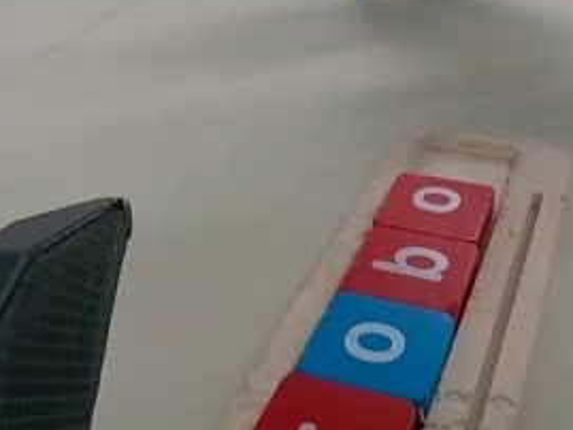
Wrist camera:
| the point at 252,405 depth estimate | 0.179 m |
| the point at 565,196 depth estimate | 0.247 m |
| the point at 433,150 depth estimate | 0.275 m |
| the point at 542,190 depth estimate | 0.248 m |
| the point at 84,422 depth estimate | 0.087 m |
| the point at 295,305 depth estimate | 0.208 m |
